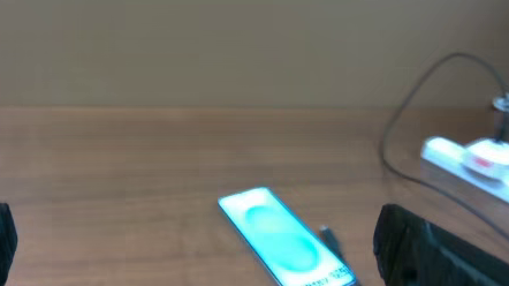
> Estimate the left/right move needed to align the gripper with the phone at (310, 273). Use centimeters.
It comes to 10.1 centimeters right.
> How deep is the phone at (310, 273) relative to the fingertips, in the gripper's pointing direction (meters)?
Still 0.160 meters.
